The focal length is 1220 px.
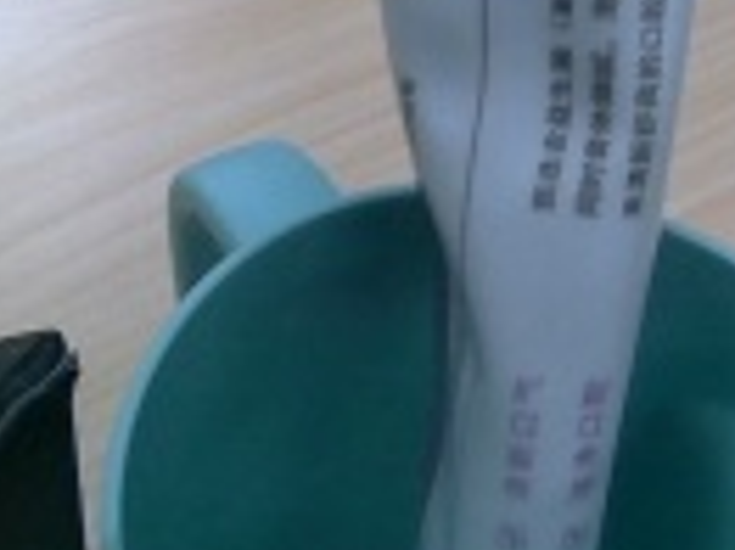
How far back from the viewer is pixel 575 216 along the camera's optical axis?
112mm

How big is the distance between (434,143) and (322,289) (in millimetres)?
36

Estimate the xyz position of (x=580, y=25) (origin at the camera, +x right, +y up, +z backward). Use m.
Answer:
(0.019, 0.022, -0.108)

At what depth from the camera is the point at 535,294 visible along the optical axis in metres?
0.12

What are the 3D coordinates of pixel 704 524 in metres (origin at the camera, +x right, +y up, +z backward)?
(0.047, -0.034, -0.165)

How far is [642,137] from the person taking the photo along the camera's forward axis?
109mm

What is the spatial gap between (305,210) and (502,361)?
0.116ft

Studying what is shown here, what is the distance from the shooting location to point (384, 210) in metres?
0.15

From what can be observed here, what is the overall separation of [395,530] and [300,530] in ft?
0.06

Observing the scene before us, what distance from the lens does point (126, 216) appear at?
0.28m

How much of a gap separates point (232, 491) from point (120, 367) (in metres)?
0.10

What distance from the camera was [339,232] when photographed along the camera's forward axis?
0.15 meters

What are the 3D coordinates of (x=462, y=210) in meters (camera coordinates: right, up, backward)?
(0.009, 0.006, -0.117)

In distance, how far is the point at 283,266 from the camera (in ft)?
0.47

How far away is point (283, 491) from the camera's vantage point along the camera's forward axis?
16.7 centimetres

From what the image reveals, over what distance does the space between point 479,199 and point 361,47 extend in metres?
0.22

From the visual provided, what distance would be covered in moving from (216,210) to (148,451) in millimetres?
40

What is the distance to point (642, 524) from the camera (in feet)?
0.57
